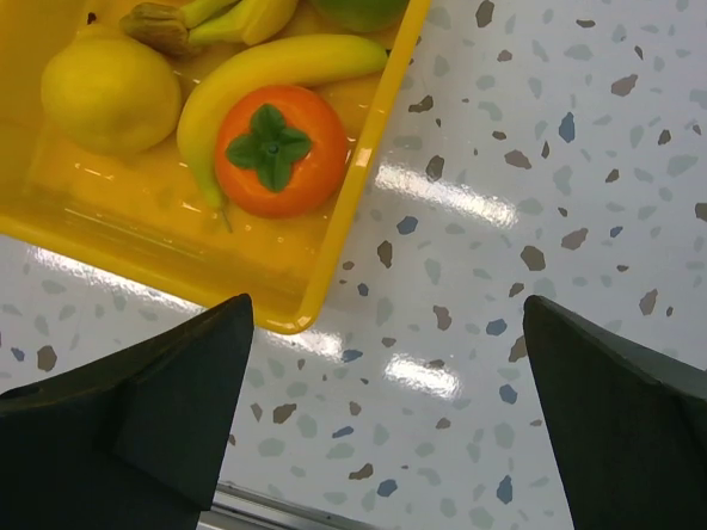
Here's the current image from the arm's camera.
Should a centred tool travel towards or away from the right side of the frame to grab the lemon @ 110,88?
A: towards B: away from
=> B
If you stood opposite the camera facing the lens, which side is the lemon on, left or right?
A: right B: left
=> A
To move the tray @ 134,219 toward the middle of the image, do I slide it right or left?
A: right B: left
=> A
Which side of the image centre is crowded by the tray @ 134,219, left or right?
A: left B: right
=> A
